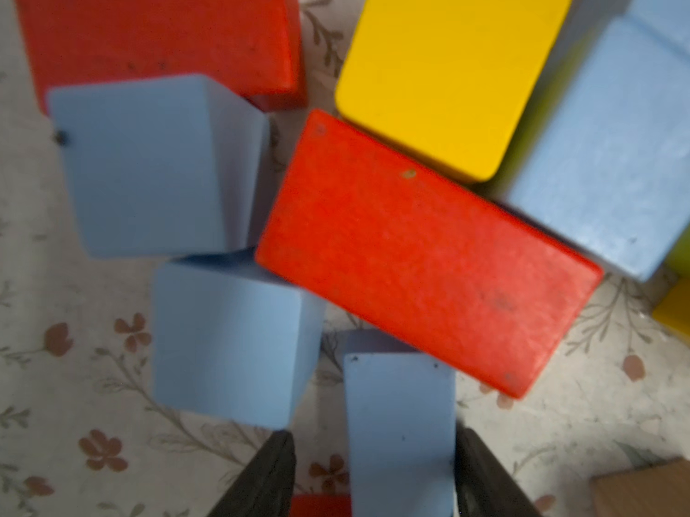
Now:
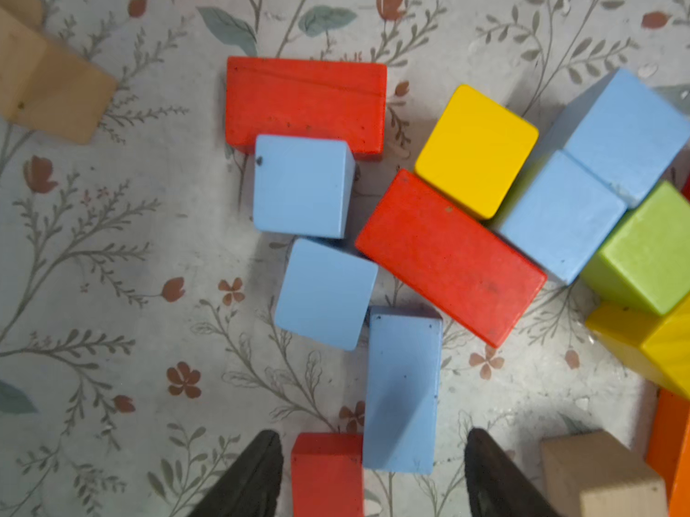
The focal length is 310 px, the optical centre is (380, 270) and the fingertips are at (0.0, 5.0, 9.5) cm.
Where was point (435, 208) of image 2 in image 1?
[384, 176]
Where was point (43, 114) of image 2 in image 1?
out of view
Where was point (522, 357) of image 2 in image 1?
[557, 373]
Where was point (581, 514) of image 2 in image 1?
out of view
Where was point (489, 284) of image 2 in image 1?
[497, 298]
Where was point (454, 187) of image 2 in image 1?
[415, 129]
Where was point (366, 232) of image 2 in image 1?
[271, 236]
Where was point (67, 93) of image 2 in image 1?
out of view
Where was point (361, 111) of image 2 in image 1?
[245, 20]
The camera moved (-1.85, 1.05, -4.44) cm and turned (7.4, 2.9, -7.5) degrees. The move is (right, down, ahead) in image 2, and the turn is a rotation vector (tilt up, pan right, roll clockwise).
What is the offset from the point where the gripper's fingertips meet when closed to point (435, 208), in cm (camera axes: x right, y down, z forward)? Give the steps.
Same point in image 1: (384, 176)
Lens distortion: small
With the camera's turn undone = (384, 176) rotated by (-7.4, -2.9, 7.5) degrees = (378, 218)
Shift in x = 378 − 435 = -57 px
Pixels from centre = 378 − 380 = -2 px
Depth = (focal length × move right − pixels from centre × move ahead) ÷ shift = (310 × (-1.85) − (-2) × (-4.44)) ÷ (-57) = (-573.5 − 8.88) ÷ (-57) = -582.38 ÷ (-57) = 10.2 cm
Right of the camera = (x − centre x) × depth ÷ focal length = (435 − 380) × 10.2 ÷ 310 = 1.8 cm
Down from the camera = (y − centre y) × depth ÷ focal length = (208 − 270) × 10.2 ÷ 310 = -2.0 cm
Offset = (right, down, depth) − fingertips = (1.8, -2.0, 10.2) − (0.0, 5.0, 9.5) = (1.8, -7.0, 0.7) cm
Between the fingers? no
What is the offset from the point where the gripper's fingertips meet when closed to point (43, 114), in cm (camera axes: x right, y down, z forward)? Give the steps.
Same point in image 1: out of view, so can't triangulate
Depth ≈ 11.3 cm
Right of the camera ≈ -12.3 cm
Down from the camera ≈ -5.4 cm
Offset = (right, down, depth) − fingertips = (-12.3, -5.4, 11.3) − (0.0, 5.0, 9.5) = (-12.3, -10.4, 1.8) cm
Between the fingers? no
